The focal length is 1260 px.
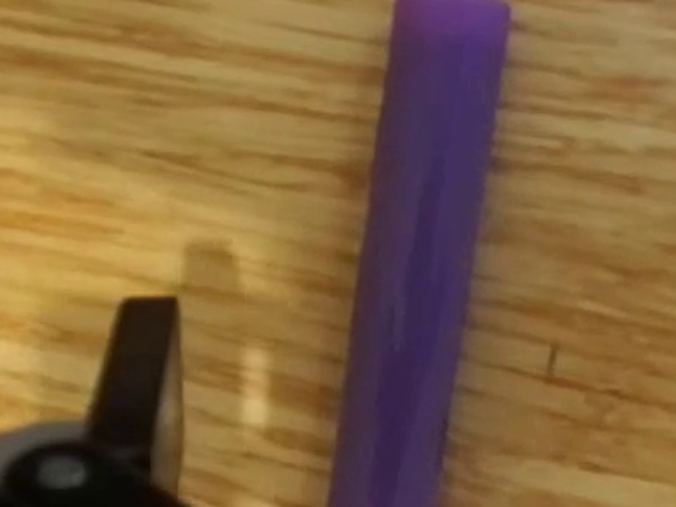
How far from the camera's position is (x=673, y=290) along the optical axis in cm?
20.6

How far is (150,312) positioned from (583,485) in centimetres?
8.9

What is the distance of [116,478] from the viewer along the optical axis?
0.115 meters

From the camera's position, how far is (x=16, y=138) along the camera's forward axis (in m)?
0.208

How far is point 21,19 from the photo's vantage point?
0.208 meters

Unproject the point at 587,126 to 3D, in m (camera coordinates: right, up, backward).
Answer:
(0.040, 0.021, -0.206)

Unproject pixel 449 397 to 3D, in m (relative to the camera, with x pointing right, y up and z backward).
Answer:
(0.017, -0.023, -0.202)

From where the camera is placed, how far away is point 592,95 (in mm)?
206

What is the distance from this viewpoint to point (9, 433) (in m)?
0.201

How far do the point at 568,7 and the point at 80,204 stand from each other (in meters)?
0.086

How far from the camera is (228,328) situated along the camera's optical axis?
20.8 centimetres

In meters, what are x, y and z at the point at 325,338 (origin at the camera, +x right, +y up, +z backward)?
(-0.002, -0.014, -0.208)

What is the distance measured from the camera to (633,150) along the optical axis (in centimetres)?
20.6

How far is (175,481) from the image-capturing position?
0.467 ft

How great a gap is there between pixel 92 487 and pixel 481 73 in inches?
4.05
